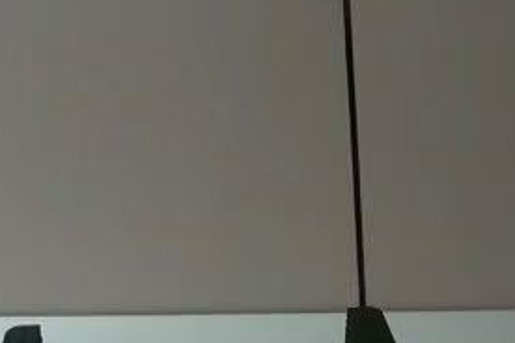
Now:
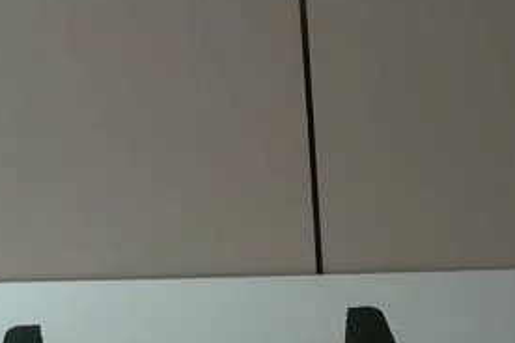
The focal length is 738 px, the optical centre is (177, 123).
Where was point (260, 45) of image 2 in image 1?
[302, 78]
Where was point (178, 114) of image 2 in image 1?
[216, 148]
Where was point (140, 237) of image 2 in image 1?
[175, 273]
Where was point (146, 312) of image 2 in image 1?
out of view
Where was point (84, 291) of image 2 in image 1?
[117, 328]
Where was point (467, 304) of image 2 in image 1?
out of view
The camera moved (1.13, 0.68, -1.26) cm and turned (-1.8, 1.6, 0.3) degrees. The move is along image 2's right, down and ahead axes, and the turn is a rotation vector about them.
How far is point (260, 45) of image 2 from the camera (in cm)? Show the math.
Match in image 1: (302, 78)
Lens distortion: small
With the camera's turn undone = (302, 78) rotated by (1.8, -1.6, -0.3) degrees = (281, 54)
Parallax in x = 281 - 260 = 21 px
Pixels from centre = 281 - 177 = 104 px
Depth = (focal length * move right - pixels from centre * move ahead) / parallax = (738 * 1.13 - 104 * (-1.26)) / 21 = (833.94 - (-131.04)) / 21 = 964.98 / 21 = 46.0 cm
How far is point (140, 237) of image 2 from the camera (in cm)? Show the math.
Match in image 1: (175, 273)
Lens distortion: small
With the camera's turn undone = (175, 273) rotated by (1.8, -1.6, -0.3) degrees = (155, 249)
Parallax in x = 155 - 140 = 15 px
Pixels from centre = 155 - 177 = -22 px
Depth = (focal length * move right - pixels from centre * move ahead) / parallax = (738 * 1.13 - (-22) * (-1.26)) / 15 = (833.94 - 27.72) / 15 = 806.22 / 15 = 53.7 cm
